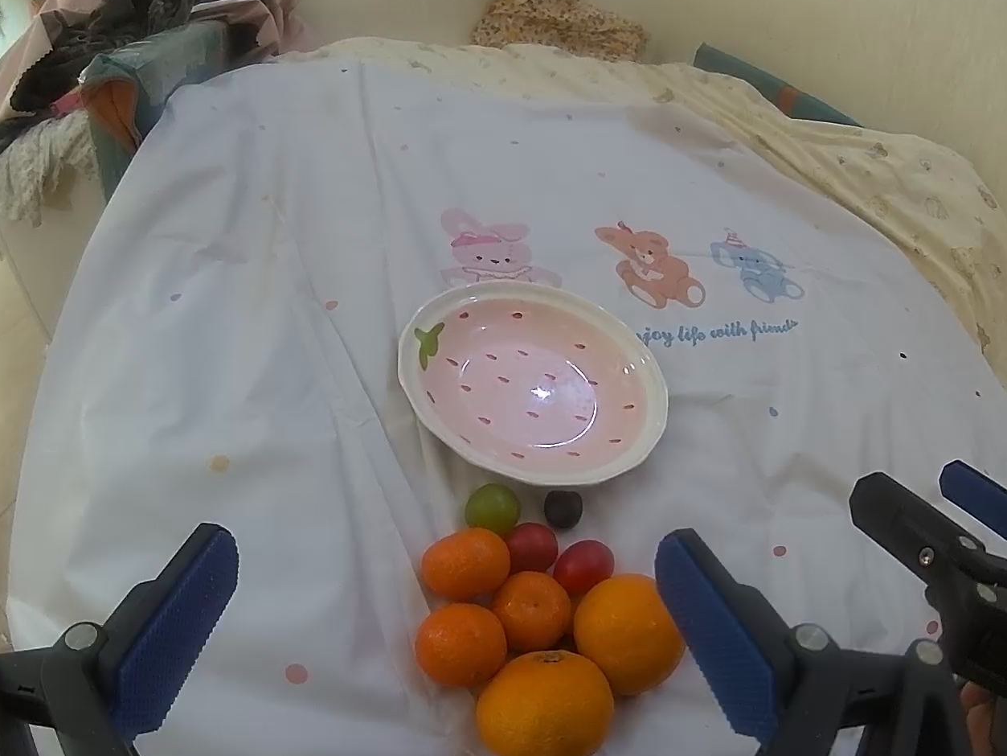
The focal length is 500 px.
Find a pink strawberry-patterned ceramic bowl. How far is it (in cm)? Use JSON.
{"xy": [533, 383], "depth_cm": 37.1}
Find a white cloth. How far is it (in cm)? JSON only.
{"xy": [256, 263], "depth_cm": 40.1}
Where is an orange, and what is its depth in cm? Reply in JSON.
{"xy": [623, 626], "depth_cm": 20.5}
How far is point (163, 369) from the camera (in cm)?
30.2
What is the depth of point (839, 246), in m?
0.586
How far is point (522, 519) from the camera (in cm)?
28.5
